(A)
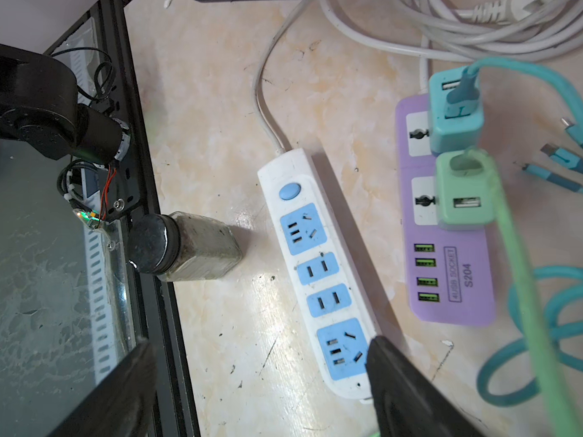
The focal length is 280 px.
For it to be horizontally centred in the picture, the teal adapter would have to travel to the left.
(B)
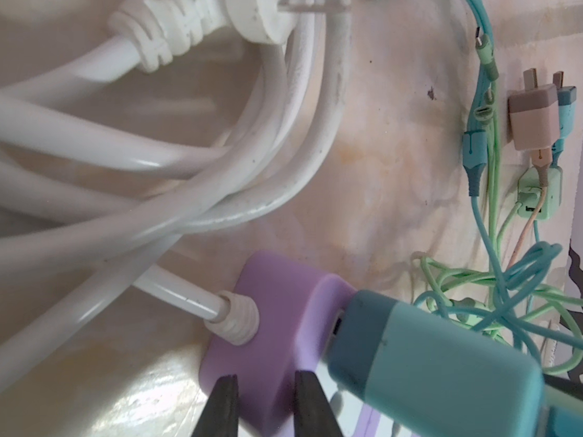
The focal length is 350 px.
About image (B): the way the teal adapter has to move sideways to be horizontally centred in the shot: left.
